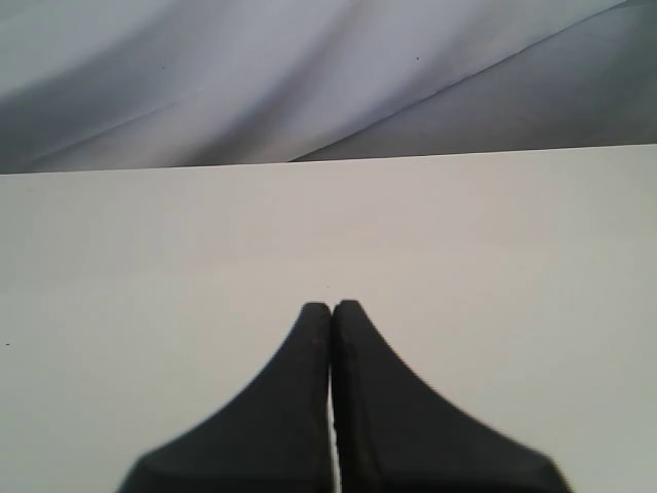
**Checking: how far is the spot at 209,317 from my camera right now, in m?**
0.425 metres.

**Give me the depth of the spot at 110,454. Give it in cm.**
32.1 centimetres.

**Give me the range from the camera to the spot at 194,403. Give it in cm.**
35.1 centimetres.

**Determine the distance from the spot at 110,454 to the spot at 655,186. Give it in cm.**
59.8 centimetres.

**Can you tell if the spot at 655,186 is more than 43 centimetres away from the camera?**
Yes.

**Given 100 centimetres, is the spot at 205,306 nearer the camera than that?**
Yes.

